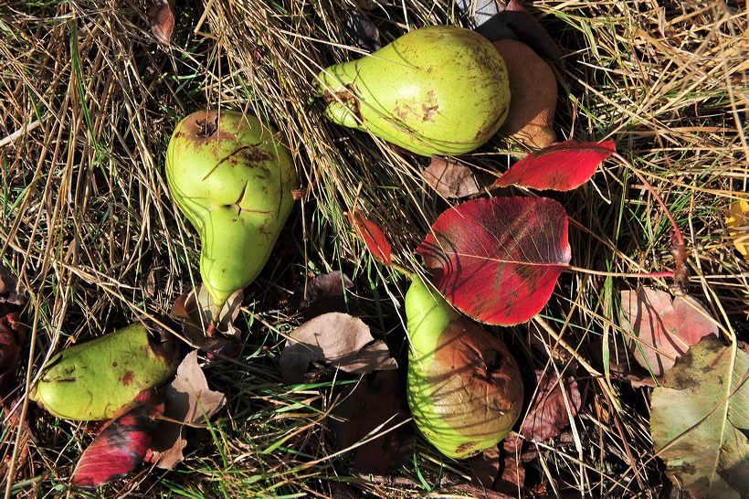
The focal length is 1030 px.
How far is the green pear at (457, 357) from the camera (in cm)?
50.4
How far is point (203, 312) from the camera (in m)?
0.53
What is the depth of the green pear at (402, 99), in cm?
49.0
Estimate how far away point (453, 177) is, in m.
0.53
